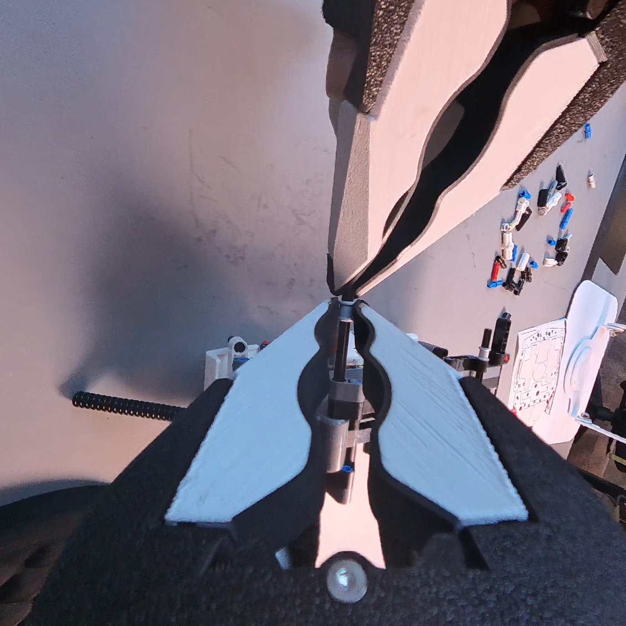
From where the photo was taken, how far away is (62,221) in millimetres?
166

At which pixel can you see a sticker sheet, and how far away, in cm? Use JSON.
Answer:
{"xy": [538, 361], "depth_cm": 40.7}

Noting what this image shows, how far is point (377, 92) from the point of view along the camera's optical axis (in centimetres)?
9.5

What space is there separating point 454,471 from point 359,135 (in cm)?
8.7

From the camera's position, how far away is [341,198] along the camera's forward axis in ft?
0.388

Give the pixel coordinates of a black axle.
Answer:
(341,347)

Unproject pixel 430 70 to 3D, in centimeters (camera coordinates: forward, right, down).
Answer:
(9.4, 3.0, -5.9)

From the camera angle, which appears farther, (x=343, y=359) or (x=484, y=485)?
(x=343, y=359)

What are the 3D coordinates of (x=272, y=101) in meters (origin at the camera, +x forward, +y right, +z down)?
(0.202, -0.019, -0.106)

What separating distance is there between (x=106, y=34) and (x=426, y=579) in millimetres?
209

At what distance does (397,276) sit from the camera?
27.0 centimetres

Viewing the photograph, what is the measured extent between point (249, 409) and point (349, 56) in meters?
0.100

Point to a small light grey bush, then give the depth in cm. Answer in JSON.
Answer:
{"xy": [346, 315], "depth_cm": 14.1}

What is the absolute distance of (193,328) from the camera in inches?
7.86

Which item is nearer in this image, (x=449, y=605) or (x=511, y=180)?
(x=449, y=605)

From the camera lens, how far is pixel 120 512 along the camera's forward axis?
65mm

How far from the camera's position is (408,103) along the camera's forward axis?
0.098m

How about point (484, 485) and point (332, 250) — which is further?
point (332, 250)

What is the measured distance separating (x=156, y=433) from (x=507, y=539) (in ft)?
0.606

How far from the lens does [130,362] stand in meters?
0.187

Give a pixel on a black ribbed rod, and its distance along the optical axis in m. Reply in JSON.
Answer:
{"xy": [125, 407], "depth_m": 0.170}
